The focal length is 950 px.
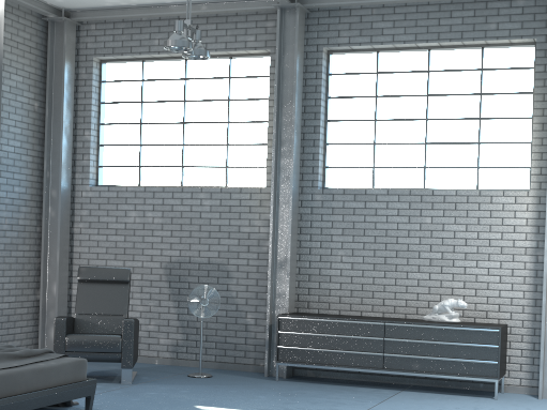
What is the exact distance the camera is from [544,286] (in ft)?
29.3

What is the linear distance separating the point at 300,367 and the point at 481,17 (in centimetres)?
406

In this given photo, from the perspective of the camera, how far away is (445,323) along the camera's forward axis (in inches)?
357

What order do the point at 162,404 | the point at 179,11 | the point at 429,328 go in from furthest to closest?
the point at 179,11, the point at 429,328, the point at 162,404

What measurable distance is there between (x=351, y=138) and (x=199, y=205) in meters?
1.84

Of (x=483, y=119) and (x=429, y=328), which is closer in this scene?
(x=429, y=328)

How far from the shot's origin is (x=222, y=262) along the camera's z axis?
1046 cm

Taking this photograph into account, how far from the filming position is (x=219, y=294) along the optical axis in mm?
10444

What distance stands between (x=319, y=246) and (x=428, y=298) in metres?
1.29

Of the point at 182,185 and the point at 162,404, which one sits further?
the point at 182,185

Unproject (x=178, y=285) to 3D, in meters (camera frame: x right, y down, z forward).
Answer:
(-1.07, 0.90, 10.64)

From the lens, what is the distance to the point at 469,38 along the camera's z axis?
964 centimetres

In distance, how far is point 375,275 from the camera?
984 centimetres

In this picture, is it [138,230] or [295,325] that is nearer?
[295,325]

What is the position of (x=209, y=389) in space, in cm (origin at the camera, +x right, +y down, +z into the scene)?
(-61, 174, 887)

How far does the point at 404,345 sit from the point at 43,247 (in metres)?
4.38

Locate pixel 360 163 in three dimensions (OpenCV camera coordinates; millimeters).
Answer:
(927, -442, 10175)

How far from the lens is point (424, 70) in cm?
999

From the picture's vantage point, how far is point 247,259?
10354 millimetres

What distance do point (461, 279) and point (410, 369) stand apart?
3.59ft

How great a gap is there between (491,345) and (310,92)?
3.31m

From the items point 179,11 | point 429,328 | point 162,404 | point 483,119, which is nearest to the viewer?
point 162,404

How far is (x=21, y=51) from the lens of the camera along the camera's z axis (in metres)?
10.7
